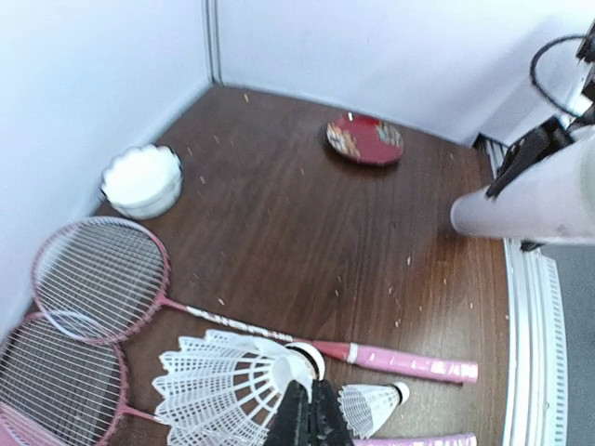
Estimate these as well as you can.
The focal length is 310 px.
Out of the surface at (119, 279) and the surface at (479, 45), closest to the camera is the surface at (119, 279).
Seen from the camera, the surface at (84, 92) lies at a depth of 38.6 centimeters.
Of the surface at (463, 345) and the surface at (214, 26), the camera is farther from the surface at (214, 26).
The estimated depth of the surface at (150, 255) from the camera is 40.9 centimeters.
The surface at (259, 294) lies at roughly 40.0 centimeters from the camera.
The distance of the surface at (463, 345) from the surface at (84, 92) is about 69.4 centimeters.
